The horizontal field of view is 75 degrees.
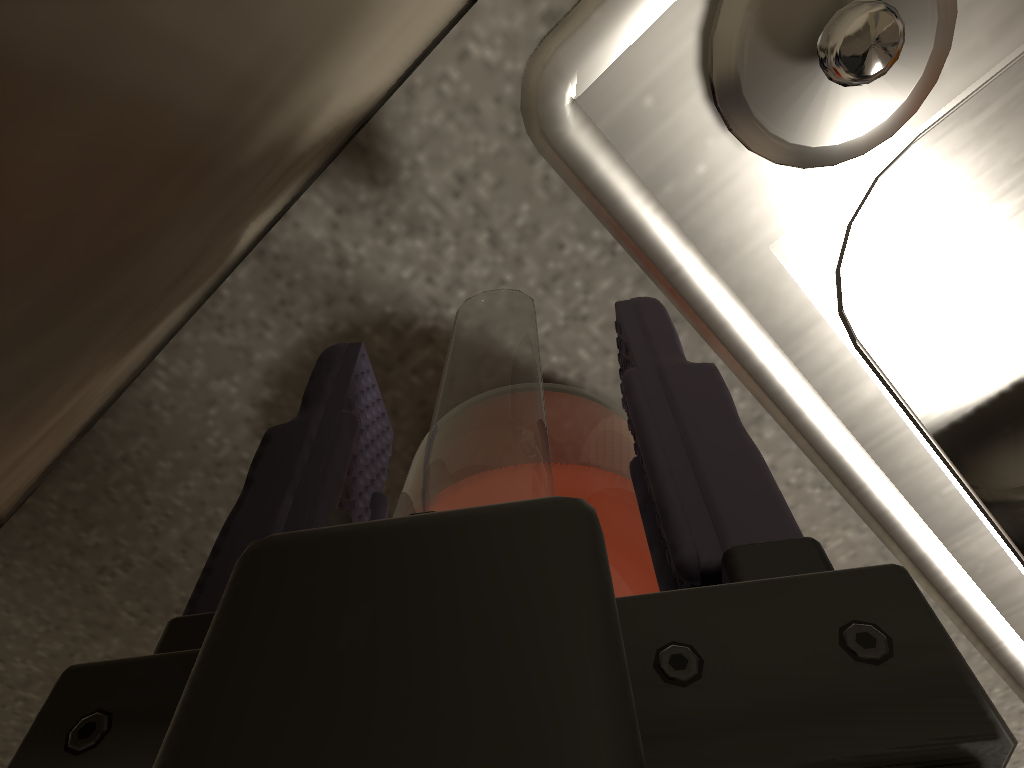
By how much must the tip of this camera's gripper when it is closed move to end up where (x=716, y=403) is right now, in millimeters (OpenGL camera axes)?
(38, -6, 46)

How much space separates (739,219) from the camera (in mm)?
214

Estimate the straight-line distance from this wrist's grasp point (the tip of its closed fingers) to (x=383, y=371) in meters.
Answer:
0.093

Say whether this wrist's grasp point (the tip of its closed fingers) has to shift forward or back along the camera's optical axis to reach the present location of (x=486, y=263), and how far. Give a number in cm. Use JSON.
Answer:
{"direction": "forward", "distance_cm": 6.5}

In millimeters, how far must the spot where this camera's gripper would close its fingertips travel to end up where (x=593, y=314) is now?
83

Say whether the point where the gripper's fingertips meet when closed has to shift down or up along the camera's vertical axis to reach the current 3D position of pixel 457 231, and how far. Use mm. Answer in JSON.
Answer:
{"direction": "up", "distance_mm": 47}

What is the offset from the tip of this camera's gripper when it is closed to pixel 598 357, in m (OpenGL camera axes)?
(0.034, 0.006, -0.081)

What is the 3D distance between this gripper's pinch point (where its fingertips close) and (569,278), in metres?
0.078

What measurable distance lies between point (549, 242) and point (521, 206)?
0.049 feet

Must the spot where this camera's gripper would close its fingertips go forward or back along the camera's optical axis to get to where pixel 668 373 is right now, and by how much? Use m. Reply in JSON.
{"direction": "back", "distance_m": 0.038}

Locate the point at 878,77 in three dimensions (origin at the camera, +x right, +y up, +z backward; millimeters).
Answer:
(95, 79, -173)

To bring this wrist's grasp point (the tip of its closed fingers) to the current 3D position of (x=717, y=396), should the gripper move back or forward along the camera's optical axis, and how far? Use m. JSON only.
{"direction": "back", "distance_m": 0.045}

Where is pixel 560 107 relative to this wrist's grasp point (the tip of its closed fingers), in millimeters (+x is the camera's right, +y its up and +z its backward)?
(18, 79, -39)

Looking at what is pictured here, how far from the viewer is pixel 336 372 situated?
141 mm

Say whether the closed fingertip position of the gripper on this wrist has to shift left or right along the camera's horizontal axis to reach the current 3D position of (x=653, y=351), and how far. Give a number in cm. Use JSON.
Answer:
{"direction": "right", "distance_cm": 3.1}

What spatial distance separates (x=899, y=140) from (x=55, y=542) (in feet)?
1.130

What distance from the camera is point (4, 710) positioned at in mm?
323

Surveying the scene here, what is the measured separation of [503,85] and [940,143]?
29.7 centimetres

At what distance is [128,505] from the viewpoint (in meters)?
0.267

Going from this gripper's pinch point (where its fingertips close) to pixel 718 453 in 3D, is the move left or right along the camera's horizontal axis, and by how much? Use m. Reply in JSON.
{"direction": "right", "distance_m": 0.035}
